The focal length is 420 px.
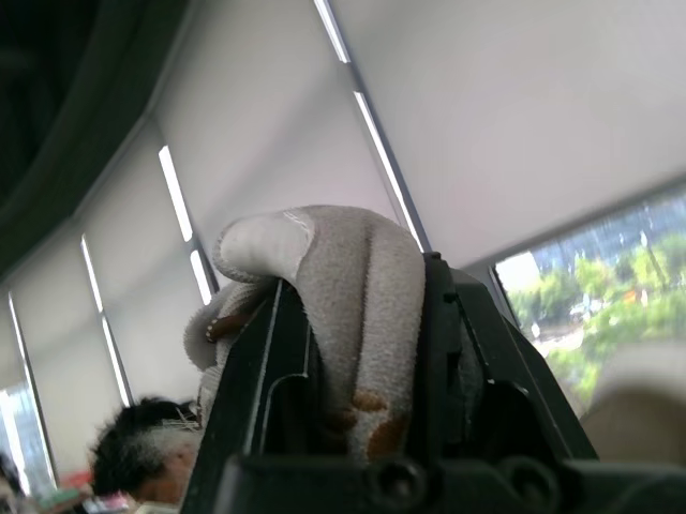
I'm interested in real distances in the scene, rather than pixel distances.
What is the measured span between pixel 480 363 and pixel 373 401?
0.017 m

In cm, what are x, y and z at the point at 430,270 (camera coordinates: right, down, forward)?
(1.6, 0.2, 7.9)

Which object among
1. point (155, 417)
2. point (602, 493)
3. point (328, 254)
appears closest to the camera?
point (602, 493)

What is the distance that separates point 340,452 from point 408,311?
2.3 centimetres

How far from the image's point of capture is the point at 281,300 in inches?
2.78

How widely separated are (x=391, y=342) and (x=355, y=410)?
0.037 ft

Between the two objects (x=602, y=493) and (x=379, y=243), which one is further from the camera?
(x=379, y=243)

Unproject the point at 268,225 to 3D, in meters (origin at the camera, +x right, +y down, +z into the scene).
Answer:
(-0.015, -0.006, 0.083)

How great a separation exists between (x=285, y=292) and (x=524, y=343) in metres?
0.040

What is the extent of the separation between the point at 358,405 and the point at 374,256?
2.4 cm

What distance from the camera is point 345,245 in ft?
0.232

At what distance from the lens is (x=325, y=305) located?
65 mm

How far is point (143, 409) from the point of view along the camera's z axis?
2.626ft

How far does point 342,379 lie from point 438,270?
0.029 meters

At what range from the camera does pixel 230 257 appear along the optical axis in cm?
9.0

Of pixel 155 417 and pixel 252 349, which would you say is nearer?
pixel 252 349

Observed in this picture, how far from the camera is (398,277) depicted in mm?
69

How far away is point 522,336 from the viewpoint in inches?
2.68

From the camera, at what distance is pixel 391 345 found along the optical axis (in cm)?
6.3

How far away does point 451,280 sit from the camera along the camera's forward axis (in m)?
0.077

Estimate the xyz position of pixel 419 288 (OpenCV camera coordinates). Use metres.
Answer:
(0.012, 0.005, 0.069)

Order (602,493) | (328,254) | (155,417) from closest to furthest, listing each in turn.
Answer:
(602,493) → (328,254) → (155,417)
